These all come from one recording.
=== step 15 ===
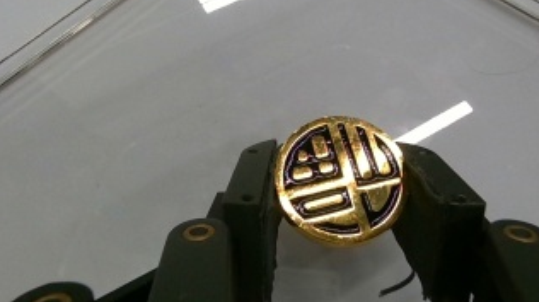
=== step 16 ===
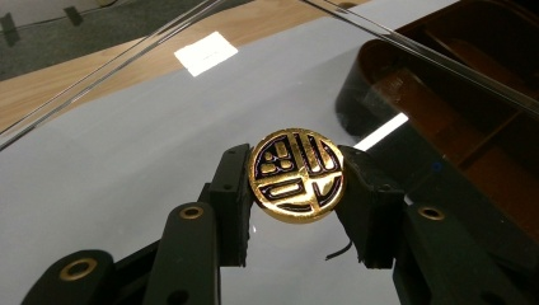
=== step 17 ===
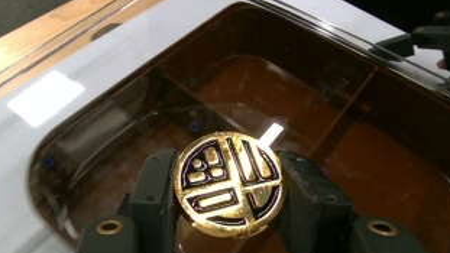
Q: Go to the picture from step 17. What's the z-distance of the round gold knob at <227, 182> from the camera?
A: 3.4 inches.
